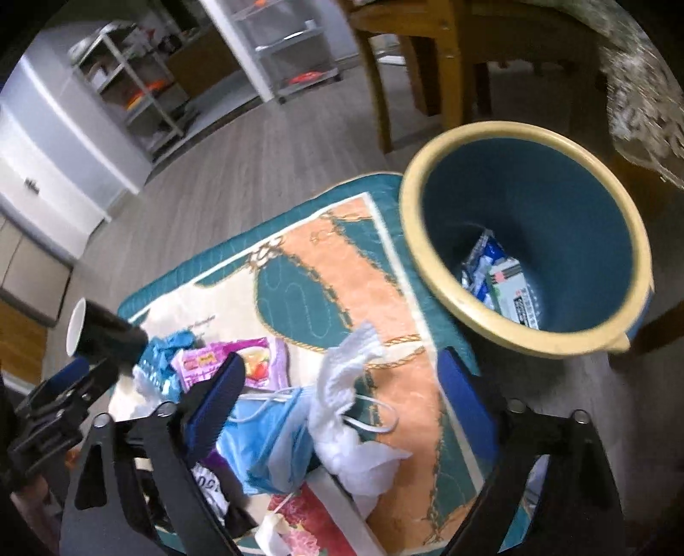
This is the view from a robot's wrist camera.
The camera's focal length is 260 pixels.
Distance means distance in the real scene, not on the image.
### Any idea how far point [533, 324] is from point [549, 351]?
0.265 m

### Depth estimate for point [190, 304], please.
0.289 m

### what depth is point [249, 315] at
0.253 m

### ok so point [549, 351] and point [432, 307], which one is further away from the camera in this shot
point [432, 307]

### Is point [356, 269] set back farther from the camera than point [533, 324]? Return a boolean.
false

